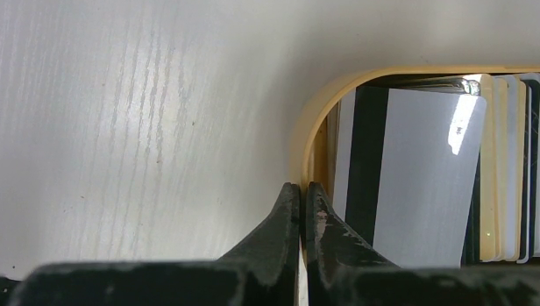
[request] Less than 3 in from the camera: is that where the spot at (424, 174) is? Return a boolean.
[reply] false
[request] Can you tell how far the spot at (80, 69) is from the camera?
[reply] 6.6 in
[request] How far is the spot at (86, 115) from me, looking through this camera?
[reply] 6.8 in
